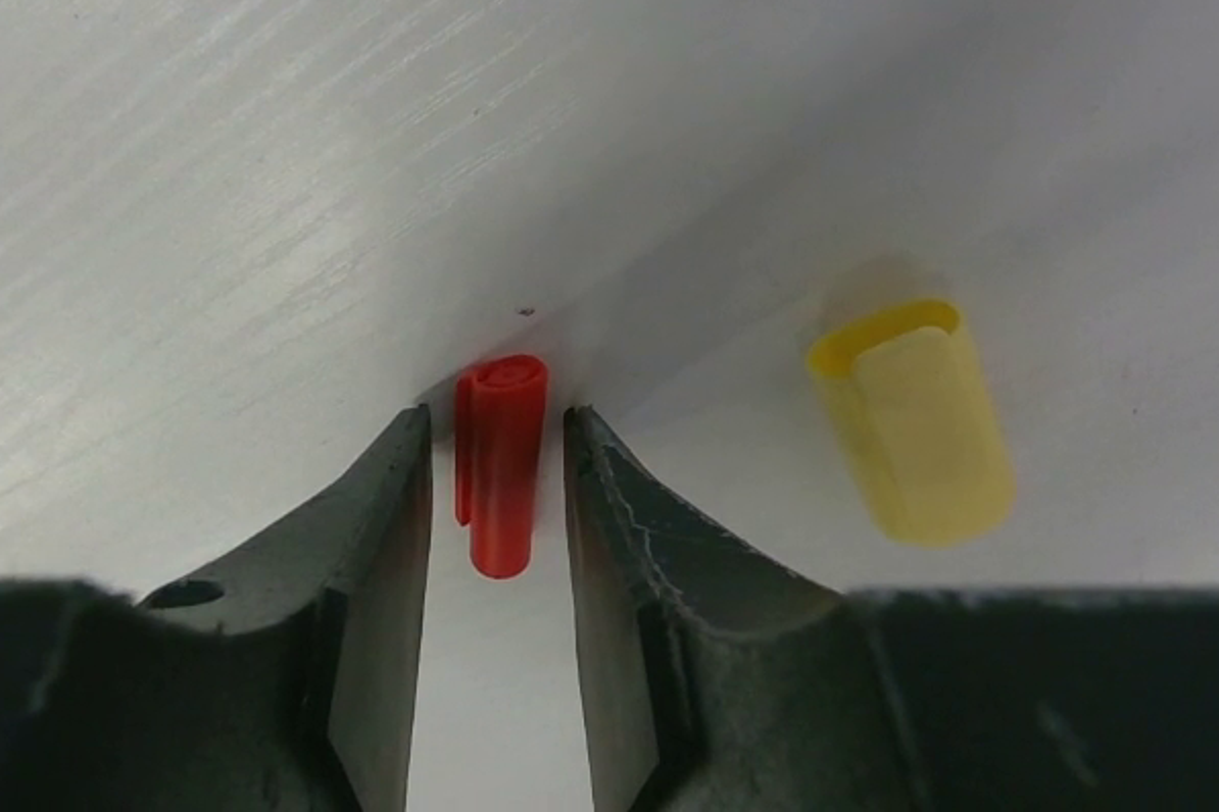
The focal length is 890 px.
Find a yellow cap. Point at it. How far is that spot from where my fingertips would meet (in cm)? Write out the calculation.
Where the fingertips would meet: at (496, 424), depth ~ 15.0 cm
Yellow cap: at (913, 427), depth ~ 13.0 cm
Ahead = object depth - fingertip depth = 13.0 - 15.0 = -2.0 cm
Right of the fingertips ~ 6.2 cm
Down from the fingertips ~ -0.2 cm
Total distance = sqrt(ahead**2 + right**2 + down**2) = sqrt((-2.0)**2 + 6.2**2 + (-0.2)**2) = 6.5 cm
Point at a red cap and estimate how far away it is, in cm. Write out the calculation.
Pixel: (497, 468)
Edges: (456, 466), (538, 466)
Size in the image = 538 - 456 = 82 px
True size ~ 1.4 cm
Depth = focal length * true size / size in the image = 890 * 1.4 / 82 = 15.2 cm
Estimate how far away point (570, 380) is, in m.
0.15
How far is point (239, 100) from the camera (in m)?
0.12
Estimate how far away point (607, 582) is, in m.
0.09
